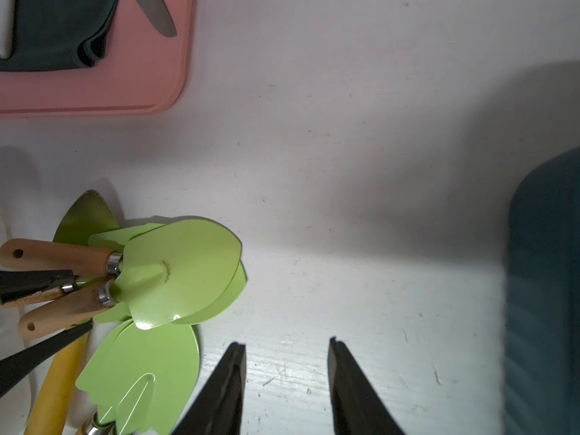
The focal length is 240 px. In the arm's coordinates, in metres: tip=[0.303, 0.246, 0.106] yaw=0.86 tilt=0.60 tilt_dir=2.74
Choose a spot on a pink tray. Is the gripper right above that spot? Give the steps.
Pink tray: at (134, 83)
Where the gripper would land: (309, 299)
Offset right in the picture ≈ -0.164 m
Offset up in the picture ≈ 0.178 m
Picture right, in the arm's axes = (cos(yaw), sin(yaw)) = (cos(0.86), sin(0.86)) = (0.652, 0.758)
Picture up, in the arm's axes = (-sin(yaw), cos(yaw)) = (-0.758, 0.652)
Move = offset right × picture right + offset up × picture up = -0.164 × (0.652, 0.758) + 0.178 × (-0.758, 0.652) = (-0.242, -0.008) m
Goal = tip + move = (0.303, 0.246) + (-0.242, -0.008) = (0.061, 0.238) m
Length of the move = √((-0.242)² + (-0.008)²) = 0.242 m
Lined up (within 0.02 m)? 0.242 ≥ 0.02, so no
